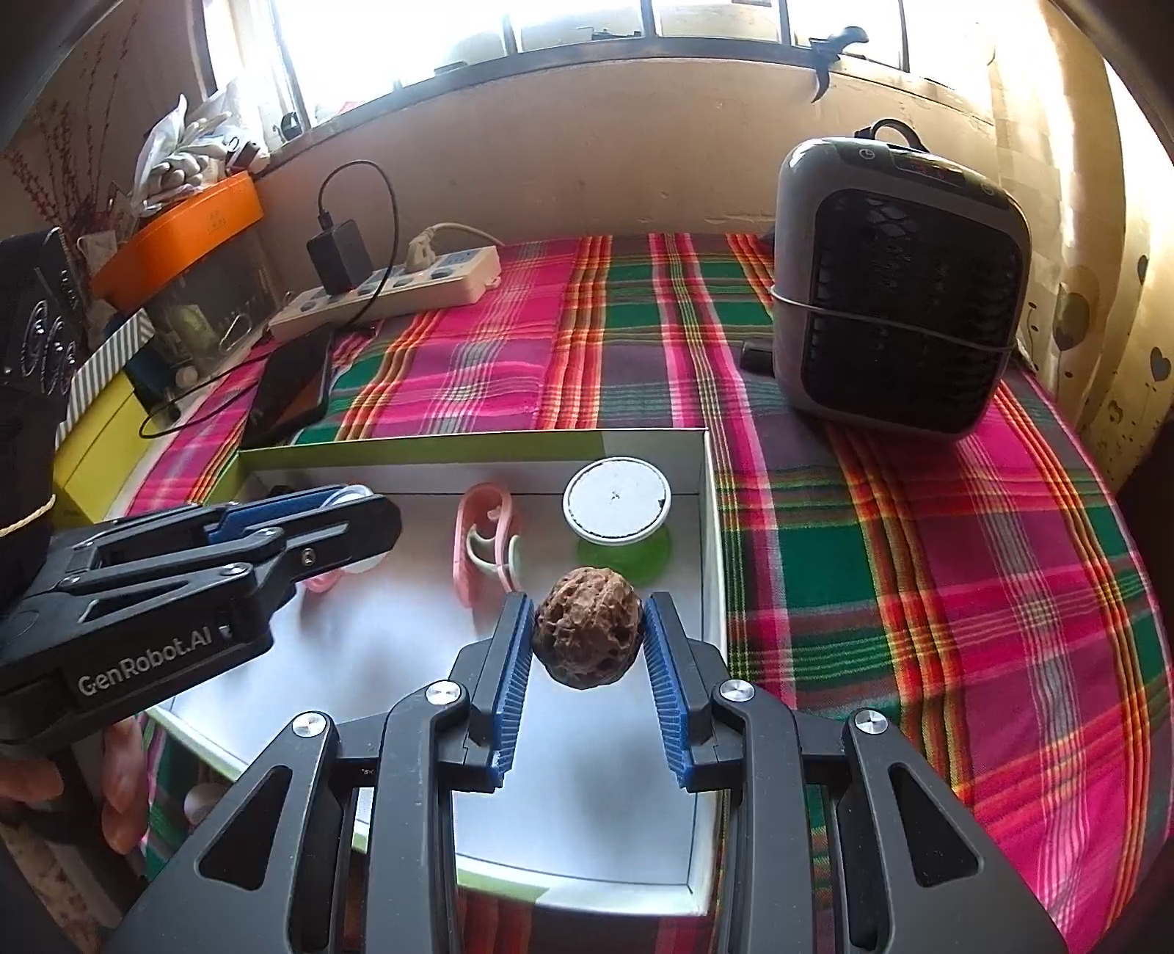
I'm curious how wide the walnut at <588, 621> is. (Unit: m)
About 0.026 metres, judging by the image.

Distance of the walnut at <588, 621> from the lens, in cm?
Maybe 10.4 centimetres.

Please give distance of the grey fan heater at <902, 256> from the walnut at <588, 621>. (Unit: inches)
That's roughly 6.6 inches.

